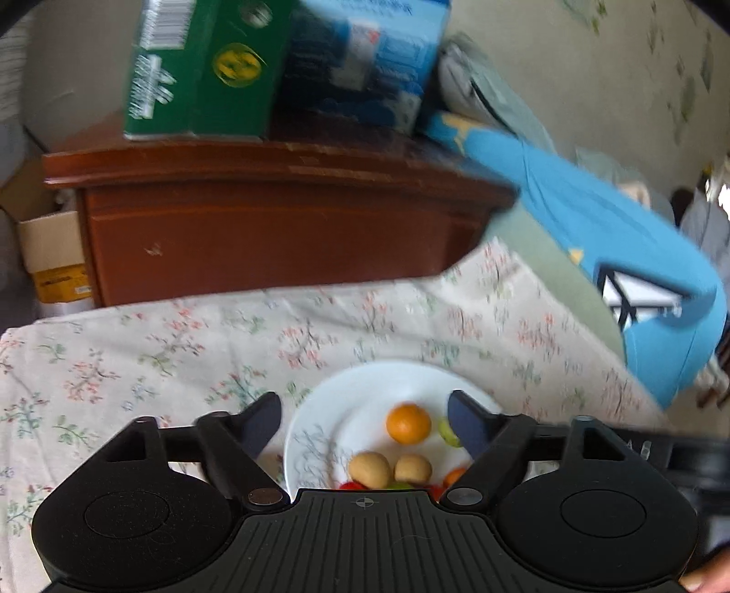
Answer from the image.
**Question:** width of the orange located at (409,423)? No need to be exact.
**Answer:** 0.03 meters

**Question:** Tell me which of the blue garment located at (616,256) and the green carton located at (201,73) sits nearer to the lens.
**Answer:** The green carton

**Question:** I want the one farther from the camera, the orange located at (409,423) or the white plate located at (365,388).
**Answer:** The white plate

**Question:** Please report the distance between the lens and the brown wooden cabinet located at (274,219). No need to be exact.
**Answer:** 0.29 meters

